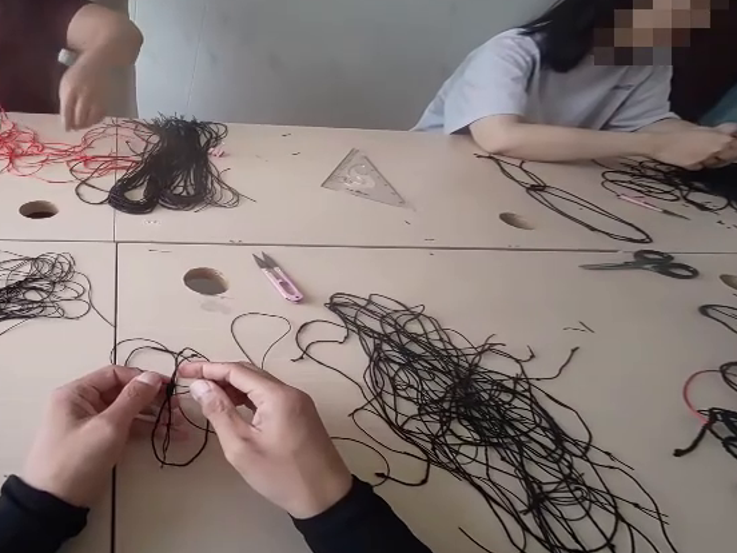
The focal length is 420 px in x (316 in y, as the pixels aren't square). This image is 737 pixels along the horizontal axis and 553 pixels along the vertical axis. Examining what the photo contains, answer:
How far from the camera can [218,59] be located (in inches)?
60.69

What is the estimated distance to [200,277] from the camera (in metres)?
0.446

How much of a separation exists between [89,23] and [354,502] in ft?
3.145

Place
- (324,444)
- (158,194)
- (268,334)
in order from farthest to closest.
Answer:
(158,194), (268,334), (324,444)

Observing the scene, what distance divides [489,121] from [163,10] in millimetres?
1247

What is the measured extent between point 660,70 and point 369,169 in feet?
2.569

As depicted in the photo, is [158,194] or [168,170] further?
[168,170]

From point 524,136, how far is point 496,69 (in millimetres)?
204

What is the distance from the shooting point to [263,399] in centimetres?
27.1

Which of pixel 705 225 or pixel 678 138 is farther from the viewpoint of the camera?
pixel 678 138

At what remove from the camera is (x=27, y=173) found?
483 mm

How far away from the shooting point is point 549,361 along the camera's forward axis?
550mm

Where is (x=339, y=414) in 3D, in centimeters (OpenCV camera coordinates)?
(-2.5, 15.1, 38.3)

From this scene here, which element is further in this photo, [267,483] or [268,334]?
[268,334]

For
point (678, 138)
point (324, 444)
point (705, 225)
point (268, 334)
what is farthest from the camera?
point (678, 138)

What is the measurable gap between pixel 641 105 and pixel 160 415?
4.618ft

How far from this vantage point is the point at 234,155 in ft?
2.355

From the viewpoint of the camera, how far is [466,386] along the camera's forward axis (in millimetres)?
468

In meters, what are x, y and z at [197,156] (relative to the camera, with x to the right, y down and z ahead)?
(-0.267, -0.275, 0.676)

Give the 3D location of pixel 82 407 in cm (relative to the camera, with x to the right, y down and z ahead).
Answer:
(-17.0, 11.5, 22.7)

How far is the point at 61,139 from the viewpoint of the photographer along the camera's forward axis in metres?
0.584

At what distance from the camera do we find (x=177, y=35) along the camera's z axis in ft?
4.614

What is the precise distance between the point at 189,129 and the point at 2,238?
20.31 inches
